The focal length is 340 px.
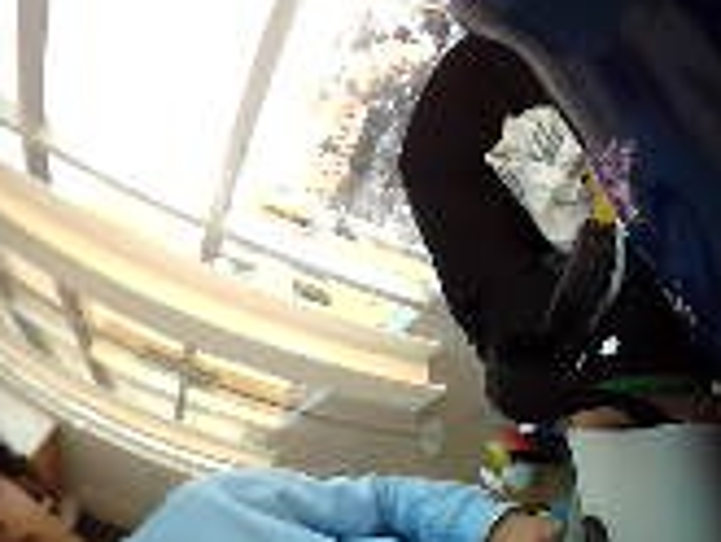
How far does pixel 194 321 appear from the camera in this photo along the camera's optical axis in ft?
4.401

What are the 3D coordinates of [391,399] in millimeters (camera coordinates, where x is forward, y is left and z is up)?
(1618, -141, -623)

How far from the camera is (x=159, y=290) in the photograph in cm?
143.8

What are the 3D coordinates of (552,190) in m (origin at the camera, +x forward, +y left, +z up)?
(0.452, -0.288, 0.109)

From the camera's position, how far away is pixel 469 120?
50.0 cm

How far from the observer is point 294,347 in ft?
4.800

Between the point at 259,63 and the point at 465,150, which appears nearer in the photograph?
the point at 465,150

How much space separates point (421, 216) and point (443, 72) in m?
0.254

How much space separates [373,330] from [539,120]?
4.279ft

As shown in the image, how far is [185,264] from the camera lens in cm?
147.9

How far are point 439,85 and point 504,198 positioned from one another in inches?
8.80

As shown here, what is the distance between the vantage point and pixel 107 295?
1.288m

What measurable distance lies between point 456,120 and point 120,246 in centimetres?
160.3

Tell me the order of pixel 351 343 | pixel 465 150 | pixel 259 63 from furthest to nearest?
1. pixel 351 343
2. pixel 259 63
3. pixel 465 150

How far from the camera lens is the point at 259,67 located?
1.062 meters

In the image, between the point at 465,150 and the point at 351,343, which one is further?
the point at 351,343

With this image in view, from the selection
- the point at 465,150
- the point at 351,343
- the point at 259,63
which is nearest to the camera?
the point at 465,150

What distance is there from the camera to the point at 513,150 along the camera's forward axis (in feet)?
1.605

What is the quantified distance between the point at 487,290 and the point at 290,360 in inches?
44.37

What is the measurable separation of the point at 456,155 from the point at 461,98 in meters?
0.097

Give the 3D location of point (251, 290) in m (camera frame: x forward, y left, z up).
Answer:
(1.534, 0.495, -0.102)

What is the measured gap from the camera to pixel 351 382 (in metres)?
1.538
